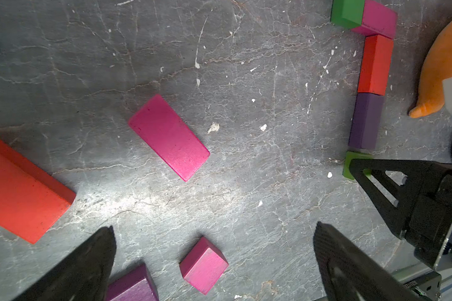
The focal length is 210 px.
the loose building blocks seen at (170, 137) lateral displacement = 0.03 m left
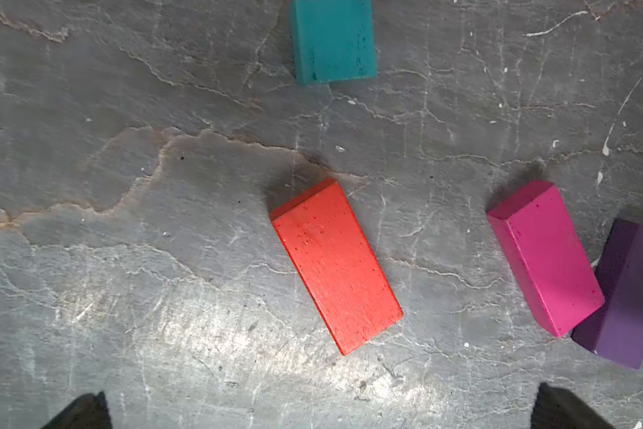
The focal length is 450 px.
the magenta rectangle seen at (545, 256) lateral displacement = 0.10 m right
